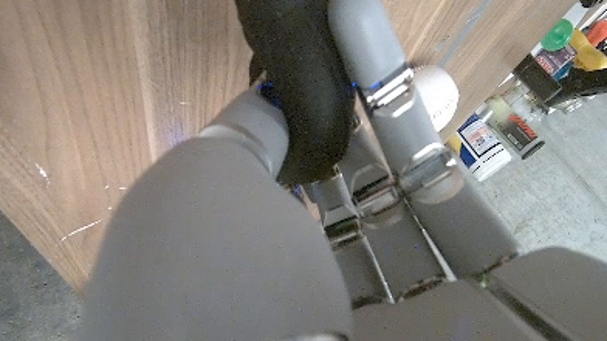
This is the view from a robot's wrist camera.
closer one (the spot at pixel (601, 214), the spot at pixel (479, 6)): the spot at pixel (479, 6)
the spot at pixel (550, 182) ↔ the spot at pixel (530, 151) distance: 14.5 inches
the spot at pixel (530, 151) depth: 46.0 inches
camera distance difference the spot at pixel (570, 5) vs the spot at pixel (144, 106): 12.1 inches
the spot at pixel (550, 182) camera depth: 56.0 inches
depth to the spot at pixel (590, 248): 50.6 inches
